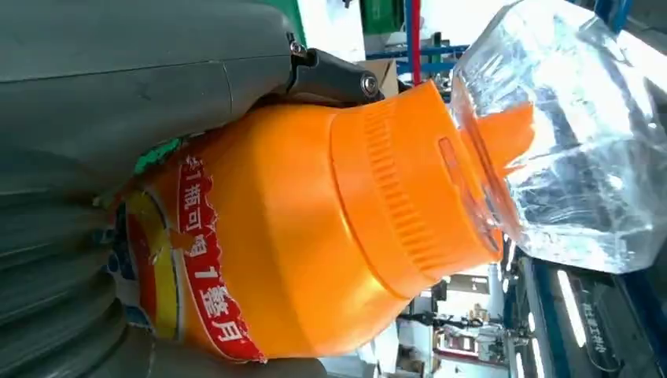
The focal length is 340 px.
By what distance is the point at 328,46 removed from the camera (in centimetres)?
73.6

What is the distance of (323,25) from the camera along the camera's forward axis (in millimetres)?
704

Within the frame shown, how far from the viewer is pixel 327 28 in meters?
0.723

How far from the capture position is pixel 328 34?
2.397ft
